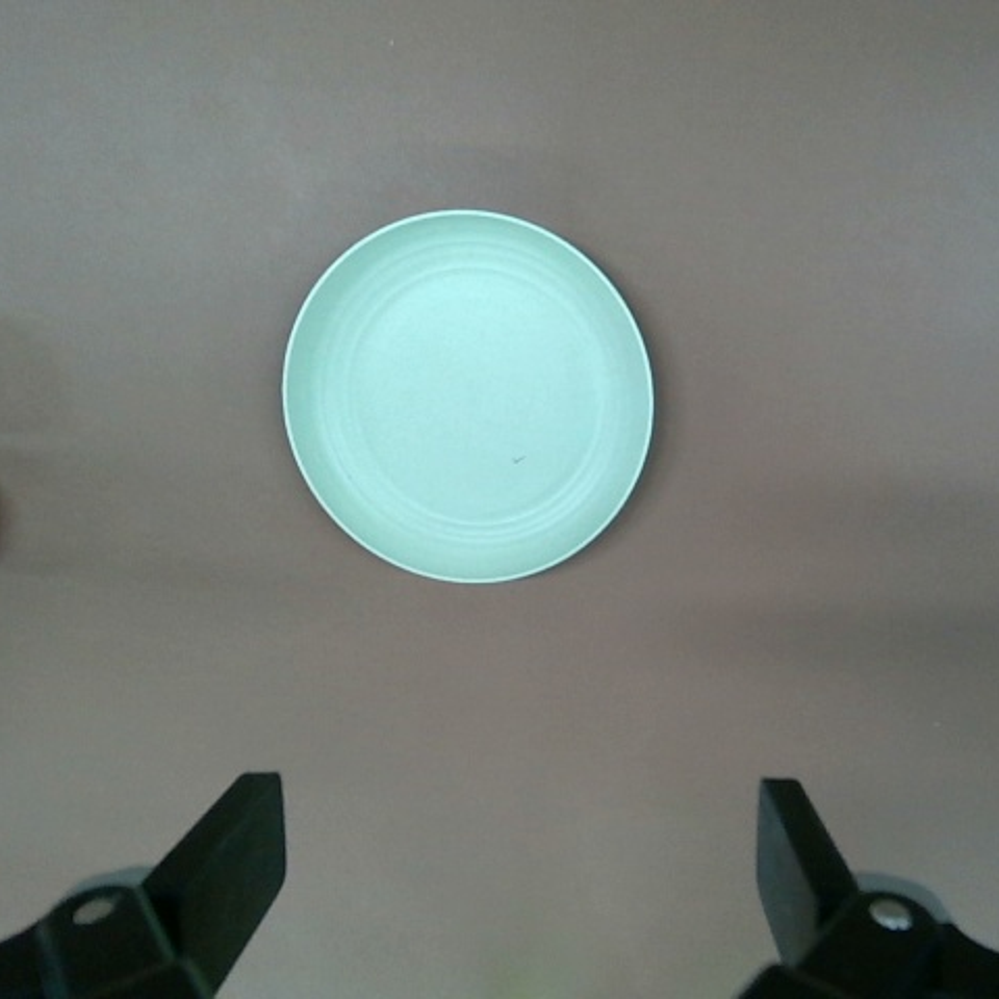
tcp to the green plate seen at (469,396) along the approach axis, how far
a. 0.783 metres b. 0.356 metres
b
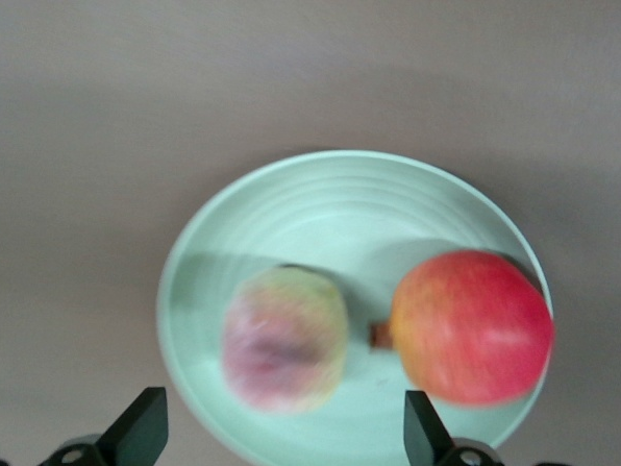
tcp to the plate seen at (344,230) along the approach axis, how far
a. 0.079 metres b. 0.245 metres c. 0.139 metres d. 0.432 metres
a
